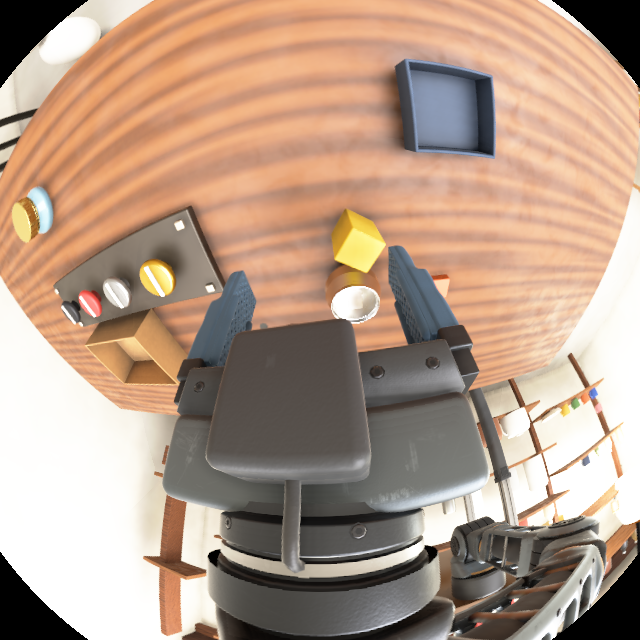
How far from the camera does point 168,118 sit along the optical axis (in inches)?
4.79

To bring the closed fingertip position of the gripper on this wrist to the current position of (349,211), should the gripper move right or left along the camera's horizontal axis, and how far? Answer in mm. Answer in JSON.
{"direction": "right", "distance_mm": 27}

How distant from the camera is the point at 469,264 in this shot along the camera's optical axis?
9.22 inches

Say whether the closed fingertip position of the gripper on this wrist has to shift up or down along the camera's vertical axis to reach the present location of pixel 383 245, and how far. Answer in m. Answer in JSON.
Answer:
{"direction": "up", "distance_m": 0.026}

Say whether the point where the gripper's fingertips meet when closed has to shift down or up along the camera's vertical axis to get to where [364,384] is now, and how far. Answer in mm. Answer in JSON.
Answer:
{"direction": "down", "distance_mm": 49}

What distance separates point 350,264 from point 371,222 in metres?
0.052

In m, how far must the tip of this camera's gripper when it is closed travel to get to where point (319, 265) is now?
0.087

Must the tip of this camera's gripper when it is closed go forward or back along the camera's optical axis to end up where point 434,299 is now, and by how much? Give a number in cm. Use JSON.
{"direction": "back", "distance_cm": 5.6}

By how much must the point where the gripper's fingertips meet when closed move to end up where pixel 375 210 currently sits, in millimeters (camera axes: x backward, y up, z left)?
(-42, 69, -52)

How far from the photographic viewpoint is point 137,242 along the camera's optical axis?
0.191 metres

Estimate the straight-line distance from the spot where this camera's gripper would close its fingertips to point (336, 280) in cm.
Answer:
6.5

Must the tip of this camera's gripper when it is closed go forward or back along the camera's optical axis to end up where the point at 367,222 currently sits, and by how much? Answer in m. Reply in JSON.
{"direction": "forward", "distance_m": 0.036}

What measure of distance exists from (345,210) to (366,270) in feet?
0.190

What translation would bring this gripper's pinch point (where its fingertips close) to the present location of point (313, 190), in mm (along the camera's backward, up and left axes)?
(-29, 81, 4)

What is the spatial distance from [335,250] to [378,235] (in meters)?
0.036

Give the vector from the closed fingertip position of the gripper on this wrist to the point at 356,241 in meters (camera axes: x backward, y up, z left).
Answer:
(-0.012, 0.028, -0.029)

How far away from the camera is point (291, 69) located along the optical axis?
10.8 centimetres

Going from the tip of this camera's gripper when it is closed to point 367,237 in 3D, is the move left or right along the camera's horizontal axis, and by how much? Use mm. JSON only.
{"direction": "right", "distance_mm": 37}

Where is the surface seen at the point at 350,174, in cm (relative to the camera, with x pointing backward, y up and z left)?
(-17.4, 12.3, -2.6)

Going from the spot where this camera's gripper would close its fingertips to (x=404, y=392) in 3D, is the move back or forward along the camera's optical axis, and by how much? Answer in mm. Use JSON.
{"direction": "back", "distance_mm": 93}
